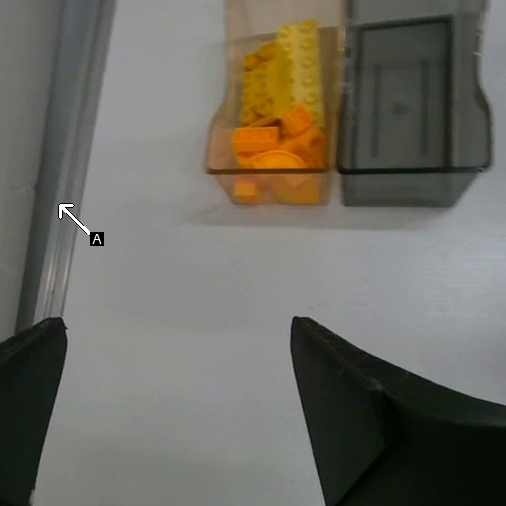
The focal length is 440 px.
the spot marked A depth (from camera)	0.441 m
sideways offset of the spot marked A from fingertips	0.125 m to the left
